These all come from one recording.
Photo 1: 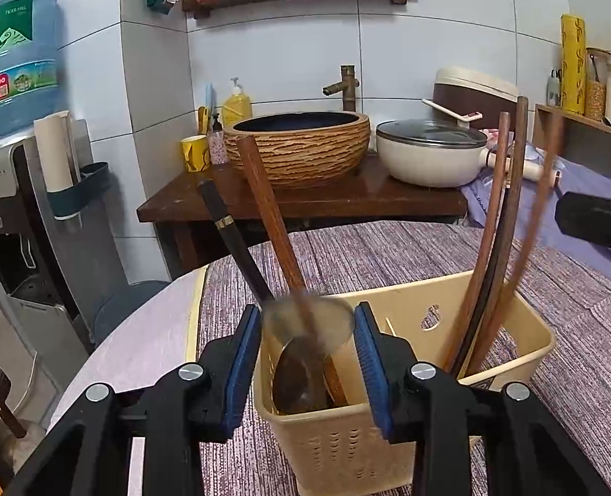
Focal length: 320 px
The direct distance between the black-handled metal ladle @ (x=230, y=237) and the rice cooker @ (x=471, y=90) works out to 85.7 centimetres.
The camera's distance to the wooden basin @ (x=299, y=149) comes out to 66.0 centimetres.
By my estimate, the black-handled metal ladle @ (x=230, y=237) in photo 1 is 14.9 centimetres from the camera.
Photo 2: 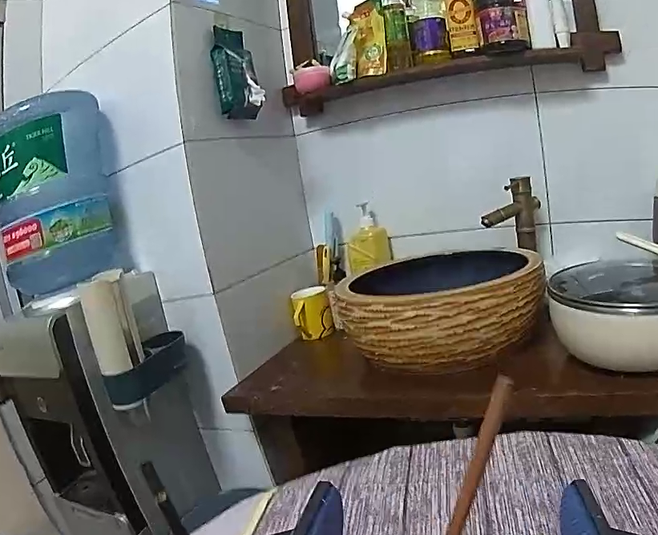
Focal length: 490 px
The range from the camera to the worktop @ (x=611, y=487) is 39.6 centimetres.
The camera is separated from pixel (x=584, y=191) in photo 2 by 95.8 centimetres.
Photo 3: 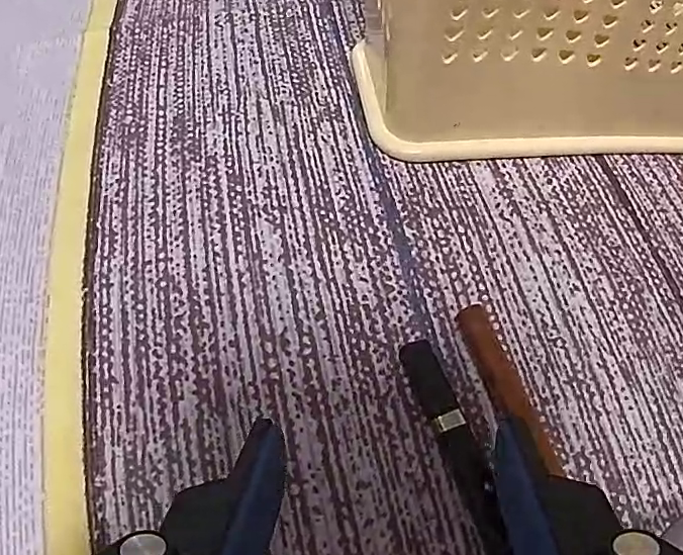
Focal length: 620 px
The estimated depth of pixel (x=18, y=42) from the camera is 21.3 centimetres.
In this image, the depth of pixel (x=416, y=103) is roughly 17.0 centimetres.
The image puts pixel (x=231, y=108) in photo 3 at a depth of 19.3 centimetres.
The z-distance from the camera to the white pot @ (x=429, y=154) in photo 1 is 62.3 centimetres.
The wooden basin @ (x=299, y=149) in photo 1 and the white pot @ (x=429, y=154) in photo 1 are 27.8 centimetres apart.
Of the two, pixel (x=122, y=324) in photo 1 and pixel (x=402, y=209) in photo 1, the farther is pixel (x=402, y=209) in photo 1.
